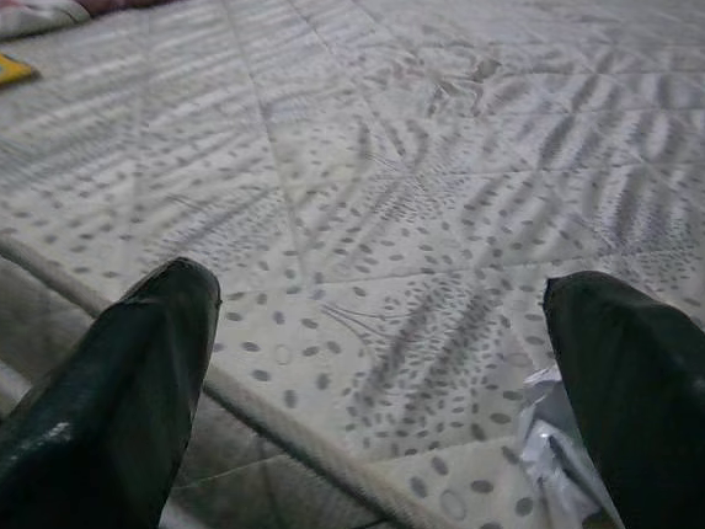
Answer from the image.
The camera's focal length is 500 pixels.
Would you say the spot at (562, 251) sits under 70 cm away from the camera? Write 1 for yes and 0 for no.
1
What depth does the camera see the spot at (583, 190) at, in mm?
about 373 mm
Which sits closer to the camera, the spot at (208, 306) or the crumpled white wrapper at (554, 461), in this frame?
the spot at (208, 306)
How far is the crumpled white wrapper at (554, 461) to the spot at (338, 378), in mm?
about 96 mm
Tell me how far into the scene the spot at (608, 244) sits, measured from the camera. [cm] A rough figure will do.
about 32 cm
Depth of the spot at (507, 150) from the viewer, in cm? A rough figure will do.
about 41 cm
